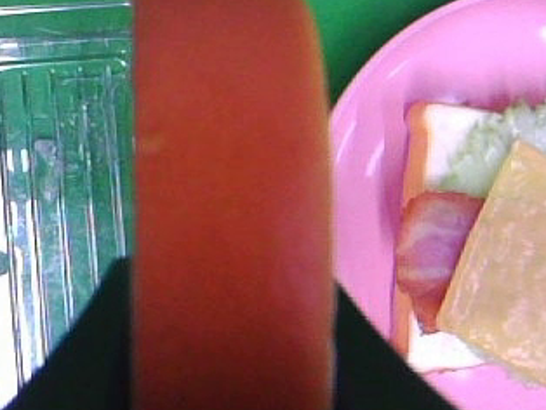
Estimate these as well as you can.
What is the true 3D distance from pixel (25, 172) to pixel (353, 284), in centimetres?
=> 14.4
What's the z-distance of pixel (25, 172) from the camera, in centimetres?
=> 34.4
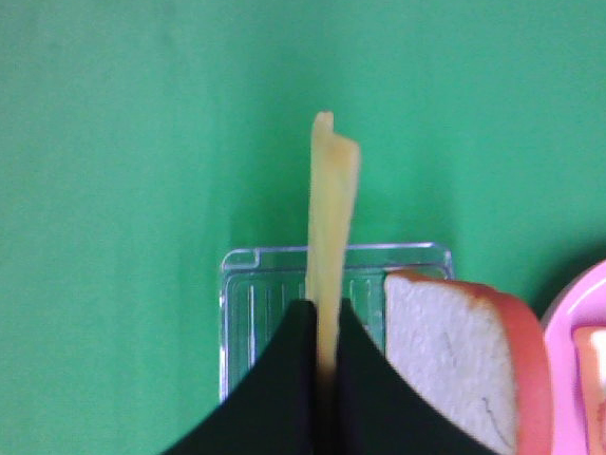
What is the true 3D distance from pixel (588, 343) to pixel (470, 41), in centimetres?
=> 22.0
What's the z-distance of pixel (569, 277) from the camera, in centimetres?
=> 36.6
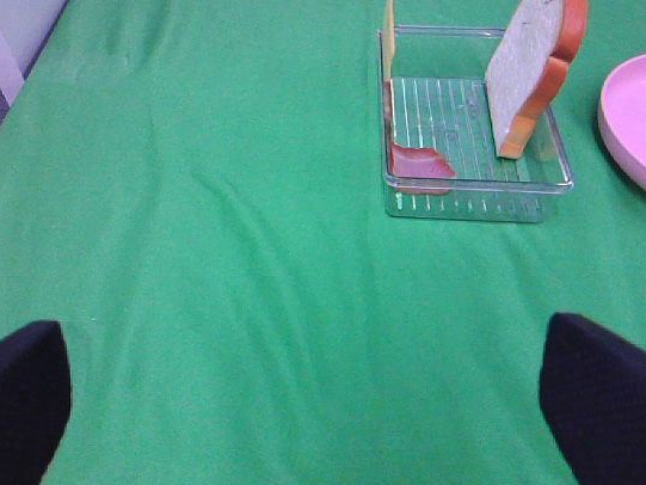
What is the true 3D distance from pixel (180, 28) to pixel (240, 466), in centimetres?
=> 44.3
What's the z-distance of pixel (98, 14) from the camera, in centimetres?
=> 60.7
